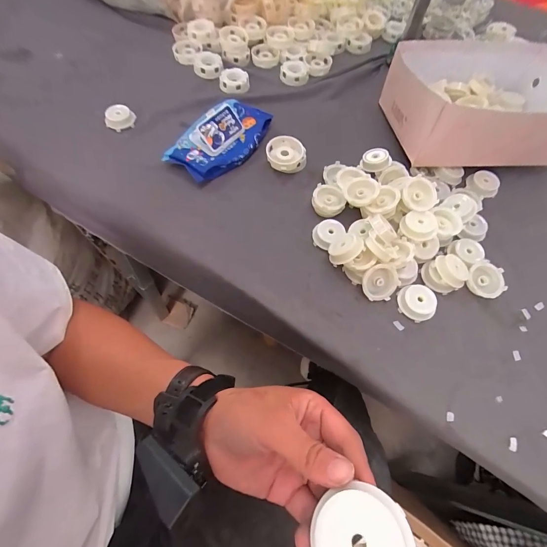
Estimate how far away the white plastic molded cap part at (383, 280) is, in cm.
43.2
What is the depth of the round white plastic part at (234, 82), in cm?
63.9
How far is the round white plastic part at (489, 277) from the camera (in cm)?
44.9
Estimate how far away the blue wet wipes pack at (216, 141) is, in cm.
54.8
